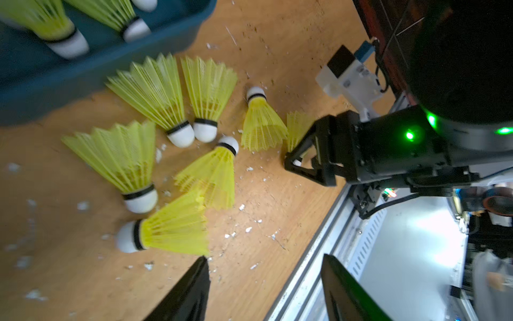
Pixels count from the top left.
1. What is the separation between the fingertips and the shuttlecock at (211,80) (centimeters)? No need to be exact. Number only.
17
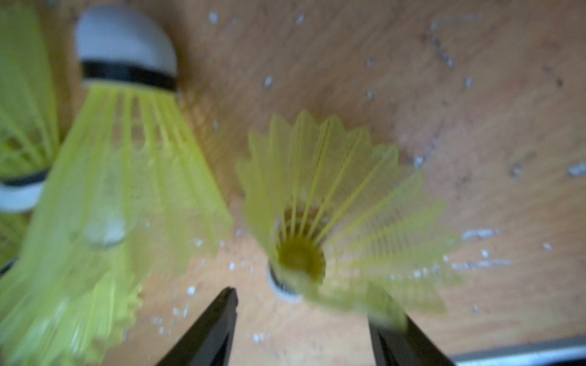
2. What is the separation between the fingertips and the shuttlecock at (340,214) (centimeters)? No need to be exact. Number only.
4
